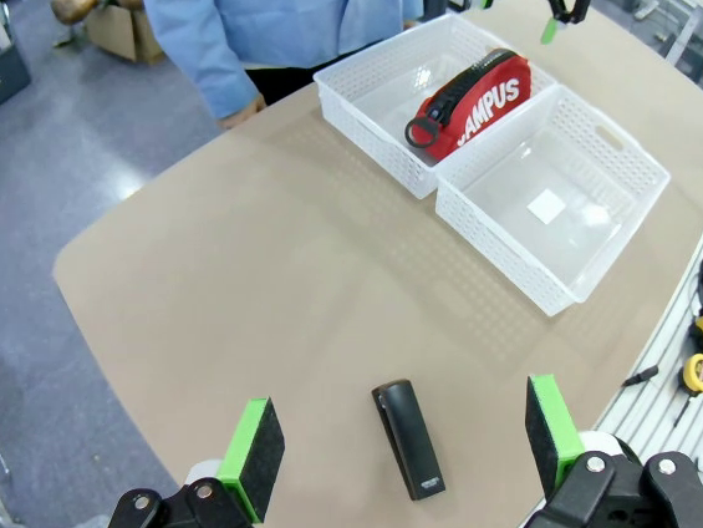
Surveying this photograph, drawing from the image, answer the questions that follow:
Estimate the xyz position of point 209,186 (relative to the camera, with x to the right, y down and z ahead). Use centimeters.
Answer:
(-18.3, -10.0, 55.8)

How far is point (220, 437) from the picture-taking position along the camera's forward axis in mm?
419

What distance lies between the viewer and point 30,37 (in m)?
2.256

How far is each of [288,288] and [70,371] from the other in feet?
4.031

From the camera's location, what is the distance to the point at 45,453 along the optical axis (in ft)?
3.772

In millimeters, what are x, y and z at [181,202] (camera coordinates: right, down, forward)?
(-218, -79, 546)

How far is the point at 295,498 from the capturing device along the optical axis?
1.297 ft

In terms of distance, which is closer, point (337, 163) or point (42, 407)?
point (337, 163)

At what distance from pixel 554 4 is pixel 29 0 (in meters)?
4.061

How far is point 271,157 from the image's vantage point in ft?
1.912

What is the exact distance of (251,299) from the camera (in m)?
0.490

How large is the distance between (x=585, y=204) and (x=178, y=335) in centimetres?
55.0

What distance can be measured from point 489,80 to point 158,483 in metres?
1.309

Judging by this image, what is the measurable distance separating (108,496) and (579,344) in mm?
1333

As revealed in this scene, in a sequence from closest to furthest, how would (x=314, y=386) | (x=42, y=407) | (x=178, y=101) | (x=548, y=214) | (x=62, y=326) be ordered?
(x=314, y=386) < (x=548, y=214) < (x=42, y=407) < (x=62, y=326) < (x=178, y=101)

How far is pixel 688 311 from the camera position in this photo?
65.3 centimetres

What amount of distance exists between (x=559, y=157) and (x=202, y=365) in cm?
55.5

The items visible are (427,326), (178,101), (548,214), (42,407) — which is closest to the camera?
(427,326)

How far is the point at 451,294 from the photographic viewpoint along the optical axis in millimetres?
502

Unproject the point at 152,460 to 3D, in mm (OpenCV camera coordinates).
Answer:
(-600, 581, 1175)

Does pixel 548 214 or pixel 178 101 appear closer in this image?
pixel 548 214

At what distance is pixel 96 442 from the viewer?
46.70 inches

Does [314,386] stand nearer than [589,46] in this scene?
Yes
